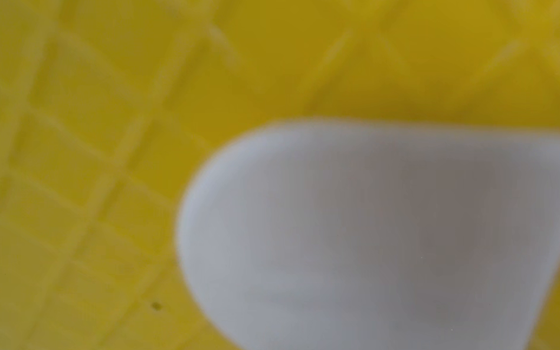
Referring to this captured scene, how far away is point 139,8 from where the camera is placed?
0.155 ft

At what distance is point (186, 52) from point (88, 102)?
13mm

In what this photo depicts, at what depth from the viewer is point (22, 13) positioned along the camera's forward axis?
5.1 centimetres

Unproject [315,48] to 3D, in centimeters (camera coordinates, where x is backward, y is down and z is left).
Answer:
(-4.4, -1.2, -0.4)

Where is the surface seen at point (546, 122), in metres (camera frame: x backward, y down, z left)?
(-0.038, -0.005, -0.028)

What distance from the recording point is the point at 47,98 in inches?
2.13

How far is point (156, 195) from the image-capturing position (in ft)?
0.182

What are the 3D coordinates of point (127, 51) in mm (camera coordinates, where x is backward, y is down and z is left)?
(-49, -11, 15)

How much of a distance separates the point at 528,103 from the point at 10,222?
0.229 feet

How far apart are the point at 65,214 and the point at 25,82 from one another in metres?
0.016

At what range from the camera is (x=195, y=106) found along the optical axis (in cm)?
4.9

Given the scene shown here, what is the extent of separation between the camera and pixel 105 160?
55mm

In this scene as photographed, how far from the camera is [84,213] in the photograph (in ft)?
0.199

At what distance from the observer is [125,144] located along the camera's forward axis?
0.053 meters

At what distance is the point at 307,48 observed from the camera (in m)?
0.044
